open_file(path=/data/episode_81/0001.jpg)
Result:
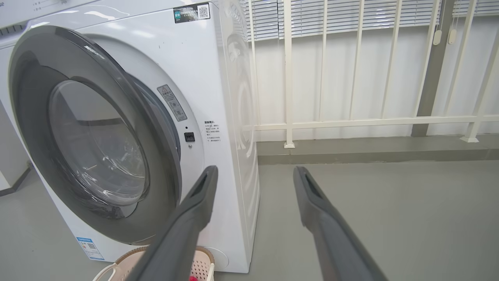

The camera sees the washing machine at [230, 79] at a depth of 0.418m.
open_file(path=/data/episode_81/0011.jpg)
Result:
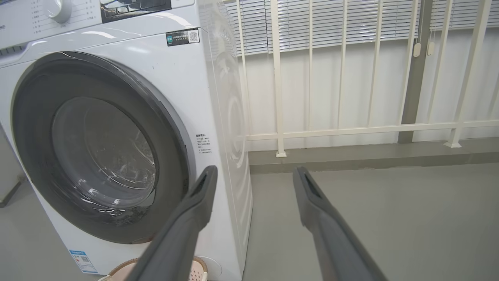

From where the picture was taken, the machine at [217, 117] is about 0.438m away.
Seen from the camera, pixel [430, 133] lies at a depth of 1.220m.
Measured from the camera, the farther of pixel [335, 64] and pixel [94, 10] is pixel [335, 64].
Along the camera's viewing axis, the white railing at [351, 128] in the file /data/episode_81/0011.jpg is 1.199m out.
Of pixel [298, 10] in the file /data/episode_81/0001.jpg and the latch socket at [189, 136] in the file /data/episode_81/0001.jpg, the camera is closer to the latch socket at [189, 136] in the file /data/episode_81/0001.jpg.
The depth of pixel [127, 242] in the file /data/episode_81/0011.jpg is 0.499m.
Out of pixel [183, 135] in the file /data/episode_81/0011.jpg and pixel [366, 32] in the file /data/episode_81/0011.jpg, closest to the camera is pixel [183, 135] in the file /data/episode_81/0011.jpg.
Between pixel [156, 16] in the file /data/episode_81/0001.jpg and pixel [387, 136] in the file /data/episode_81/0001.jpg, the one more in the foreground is pixel [156, 16] in the file /data/episode_81/0001.jpg.
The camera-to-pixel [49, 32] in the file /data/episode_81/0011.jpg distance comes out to 0.394m.
